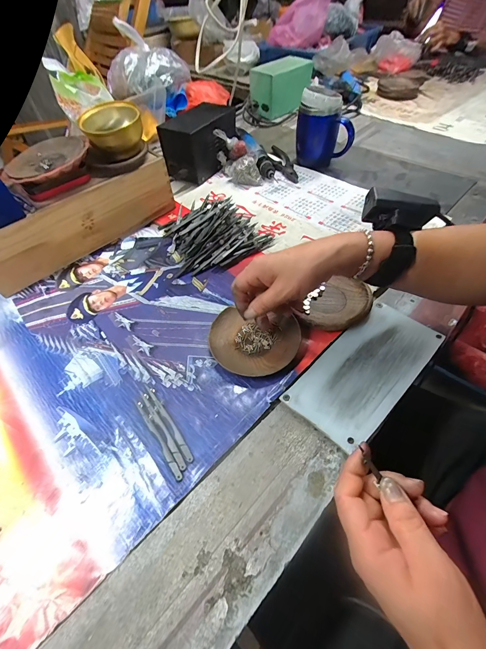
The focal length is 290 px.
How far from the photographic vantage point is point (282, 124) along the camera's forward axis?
79.2 centimetres

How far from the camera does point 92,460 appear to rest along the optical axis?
307mm

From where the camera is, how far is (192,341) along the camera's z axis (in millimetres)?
390

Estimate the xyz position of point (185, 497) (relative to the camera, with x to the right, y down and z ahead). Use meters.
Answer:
(-0.056, 0.166, 0.281)

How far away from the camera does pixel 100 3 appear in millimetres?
1061

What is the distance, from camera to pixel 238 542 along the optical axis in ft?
0.846

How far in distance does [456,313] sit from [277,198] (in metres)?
0.378

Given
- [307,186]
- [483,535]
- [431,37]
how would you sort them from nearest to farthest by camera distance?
[483,535], [307,186], [431,37]

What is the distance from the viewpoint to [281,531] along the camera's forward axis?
10.27 inches

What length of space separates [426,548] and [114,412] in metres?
0.307

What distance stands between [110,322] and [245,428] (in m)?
0.246

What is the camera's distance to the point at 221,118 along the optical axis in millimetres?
580

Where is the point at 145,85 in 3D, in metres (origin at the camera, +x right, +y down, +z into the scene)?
(-0.255, -0.624, 0.762)

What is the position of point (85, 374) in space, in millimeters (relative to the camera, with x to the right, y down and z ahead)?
(-198, 64, 368)

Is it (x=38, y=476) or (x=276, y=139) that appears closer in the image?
(x=38, y=476)

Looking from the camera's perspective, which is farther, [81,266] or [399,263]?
[81,266]

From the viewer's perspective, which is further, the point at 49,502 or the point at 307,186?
the point at 307,186

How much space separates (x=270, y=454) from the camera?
29.9 cm

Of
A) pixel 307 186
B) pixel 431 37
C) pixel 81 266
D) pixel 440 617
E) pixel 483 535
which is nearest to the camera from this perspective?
pixel 440 617

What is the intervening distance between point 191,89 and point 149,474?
952 mm

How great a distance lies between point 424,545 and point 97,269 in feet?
1.723

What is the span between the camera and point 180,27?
110.2cm

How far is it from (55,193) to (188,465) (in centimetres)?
44.1
